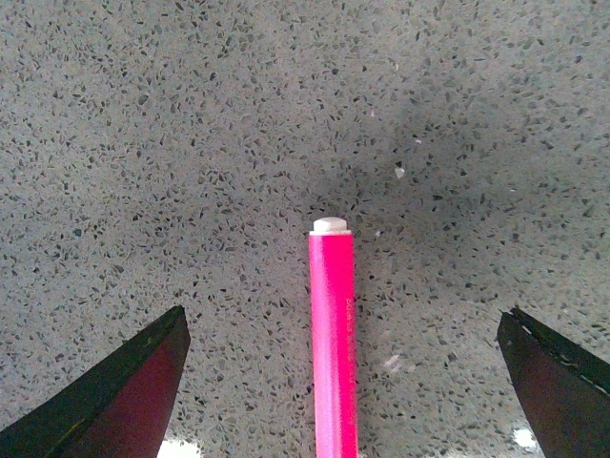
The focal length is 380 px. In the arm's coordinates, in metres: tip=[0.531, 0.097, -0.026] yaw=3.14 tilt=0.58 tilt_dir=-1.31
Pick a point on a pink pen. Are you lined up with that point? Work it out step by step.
Pink pen: at (334, 334)
Where the gripper would land: (343, 301)
Error right in the picture ≈ -0.003 m
Error up in the picture ≈ -0.011 m
Picture right, in the arm's axes = (cos(yaw), sin(yaw)) = (cos(3.14), sin(3.14)) = (-1.000, 0.002)
Picture up, in the arm's axes = (-sin(yaw), cos(yaw)) = (-0.002, -1.000)
Move = error right · picture right + error up · picture up = -0.003 · (-1.000, 0.002) + (-0.011) · (-0.002, -1.000) = (0.003, 0.011) m
New position = tip + move = (0.531, 0.097) + (0.003, 0.011) = (0.534, 0.108) m
Distance to move = √(0.003² + 0.011²) = 0.011 m
Lined up (within 0.02 m)? 0.011 < 0.02, so yes
